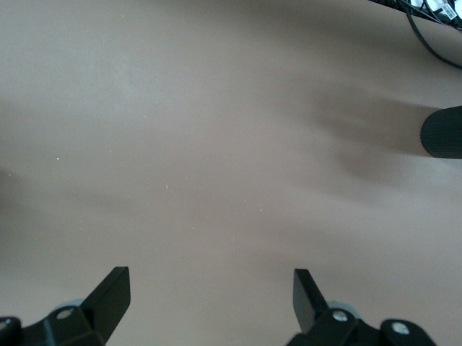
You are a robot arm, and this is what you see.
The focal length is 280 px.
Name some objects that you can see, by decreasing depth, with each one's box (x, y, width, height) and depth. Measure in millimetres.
1. black cable: [397, 0, 65, 70], 520 mm
2. black ribbed cylinder: [420, 106, 42, 53], 479 mm

